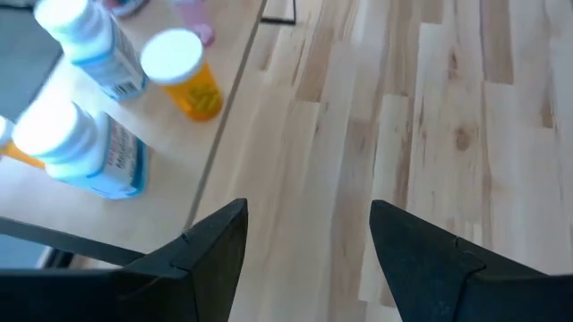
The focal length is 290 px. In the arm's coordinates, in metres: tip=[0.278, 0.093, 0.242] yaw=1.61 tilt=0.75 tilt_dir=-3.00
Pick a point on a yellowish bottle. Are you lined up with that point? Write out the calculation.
Yellowish bottle: pixel (174, 62)
Where the gripper would land if lowered vertically: (320, 263)
Error right in the image ≈ -0.095 m
Error up in the image ≈ 0.121 m
Image right, in the arm's axes = (cos(yaw), sin(yaw)) = (cos(1.61), sin(1.61)) = (-0.039, 0.999)
Image up, in the arm's axes = (-sin(yaw), cos(yaw)) = (-0.999, -0.039)
Move = error right × image right + error up × image up = -0.095 × (-0.039, 0.999) + 0.121 × (-0.999, -0.039) = (-0.117, -0.100) m
New position = tip + move = (0.278, 0.093) + (-0.117, -0.100) = (0.161, -0.007) m
Distance to move = √((-0.117)² + (-0.100)²) = 0.154 m
Lined up (within 0.02 m)? 0.154 ≥ 0.02, so no
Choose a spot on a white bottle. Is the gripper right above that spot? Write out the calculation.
White bottle: pixel (76, 21)
Where the gripper would land if lowered vertically: (320, 263)
Error right in the image ≈ -0.168 m
Error up in the image ≈ 0.154 m
Image right, in the arm's axes = (cos(yaw), sin(yaw)) = (cos(1.61), sin(1.61)) = (-0.039, 0.999)
Image up, in the arm's axes = (-sin(yaw), cos(yaw)) = (-0.999, -0.039)
Move = error right × image right + error up × image up = -0.168 × (-0.039, 0.999) + 0.154 × (-0.999, -0.039) = (-0.147, -0.174) m
New position = tip + move = (0.278, 0.093) + (-0.147, -0.174) = (0.131, -0.081) m
Distance to move = √((-0.147)² + (-0.174)²) = 0.228 m
Lined up (within 0.02 m)? 0.228 ≥ 0.02, so no
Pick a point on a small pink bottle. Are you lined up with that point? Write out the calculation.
Small pink bottle: pixel (195, 21)
Where the gripper would land if lowered vertically: (320, 263)
Error right in the image ≈ -0.112 m
Error up in the image ≈ 0.217 m
Image right, in the arm's axes = (cos(yaw), sin(yaw)) = (cos(1.61), sin(1.61)) = (-0.039, 0.999)
Image up, in the arm's axes = (-sin(yaw), cos(yaw)) = (-0.999, -0.039)
Move = error right × image right + error up × image up = -0.112 × (-0.039, 0.999) + 0.217 × (-0.999, -0.039) = (-0.212, -0.120) m
New position = tip + move = (0.278, 0.093) + (-0.212, -0.120) = (0.066, -0.027) m
Distance to move = √((-0.212)² + (-0.120)²) = 0.244 m
Lined up (within 0.02 m)? 0.244 ≥ 0.02, so no
